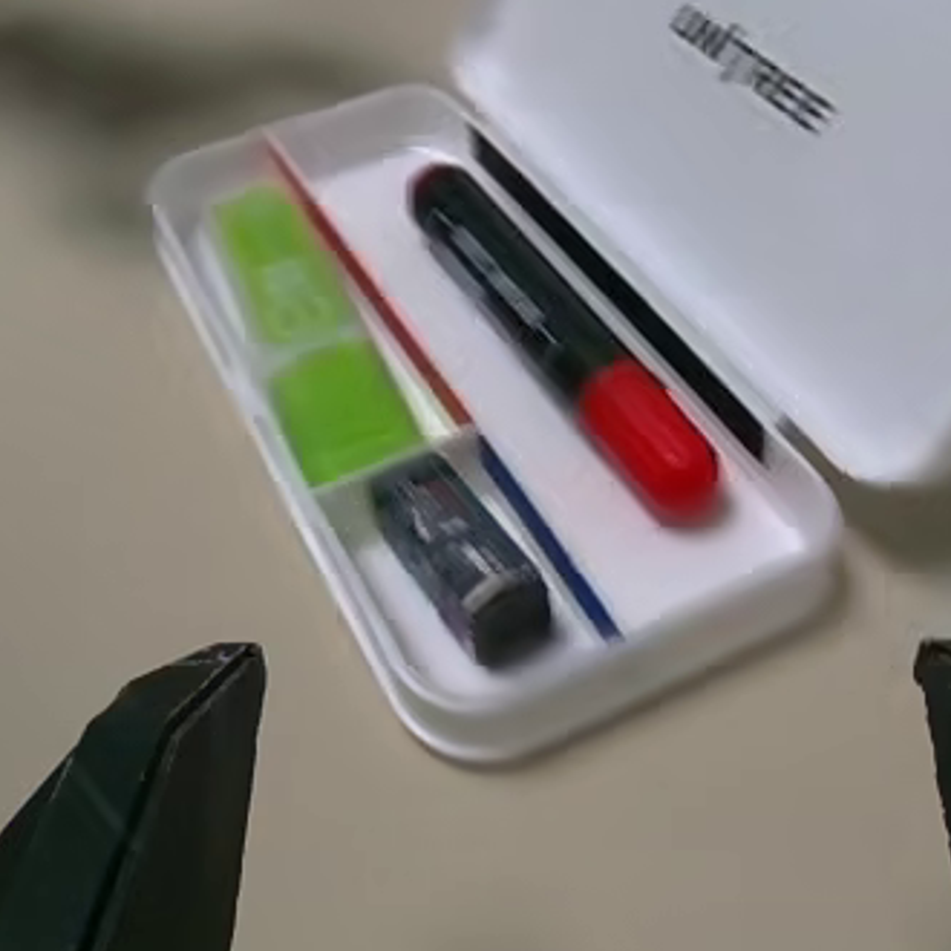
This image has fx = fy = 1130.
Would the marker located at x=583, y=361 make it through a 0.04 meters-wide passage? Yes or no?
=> yes
